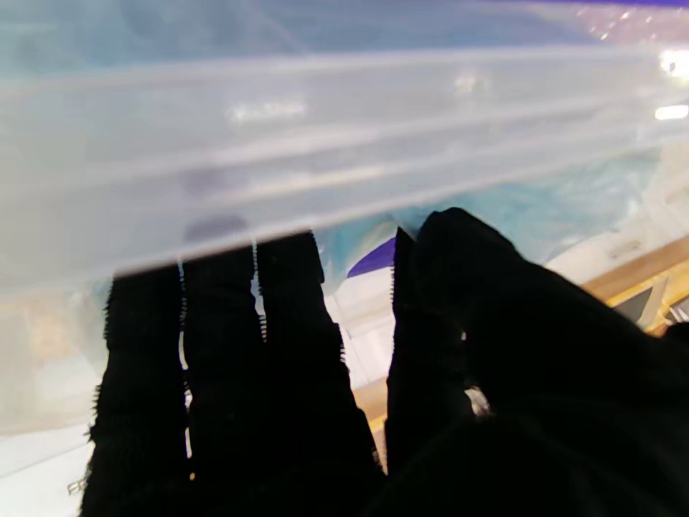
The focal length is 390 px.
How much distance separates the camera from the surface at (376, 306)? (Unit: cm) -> 44.6 cm
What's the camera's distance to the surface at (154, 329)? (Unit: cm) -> 9.0 cm
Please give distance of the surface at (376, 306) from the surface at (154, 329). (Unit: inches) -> 14.4 in
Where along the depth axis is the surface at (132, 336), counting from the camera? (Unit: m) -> 0.088 m
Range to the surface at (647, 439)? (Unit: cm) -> 5.2 cm
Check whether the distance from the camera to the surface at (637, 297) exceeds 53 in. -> no
